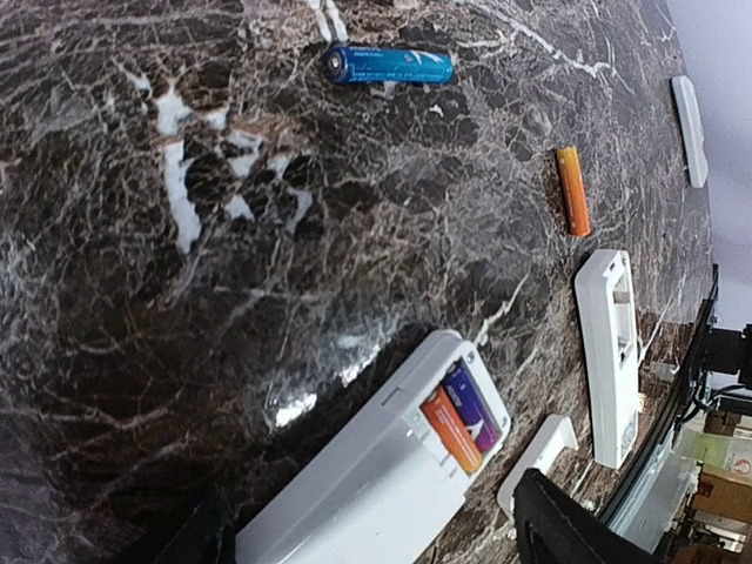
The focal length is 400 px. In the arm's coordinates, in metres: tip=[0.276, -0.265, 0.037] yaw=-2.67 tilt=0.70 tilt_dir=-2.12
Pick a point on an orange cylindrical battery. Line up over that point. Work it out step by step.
Orange cylindrical battery: pixel (568, 159)
Where the gripper would land: (358, 484)
Offset right in the picture ~ 0.122 m
Offset up in the picture ~ 0.104 m
Picture right, in the arm's axes = (cos(yaw), sin(yaw)) = (cos(-2.67), sin(-2.67)) = (-0.891, -0.454)
Picture up, in the arm's axes = (-sin(yaw), cos(yaw)) = (0.454, -0.891)
Move = offset right * picture right + offset up * picture up = 0.122 * (-0.891, -0.454) + 0.104 * (0.454, -0.891) = (-0.061, -0.148) m
New position = tip + move = (0.276, -0.265) + (-0.061, -0.148) = (0.215, -0.413) m
Length of the move = sqrt((-0.061)**2 + (-0.148)**2) = 0.160 m
Lined up already (within 0.02 m)? 0.160 >= 0.02, so no
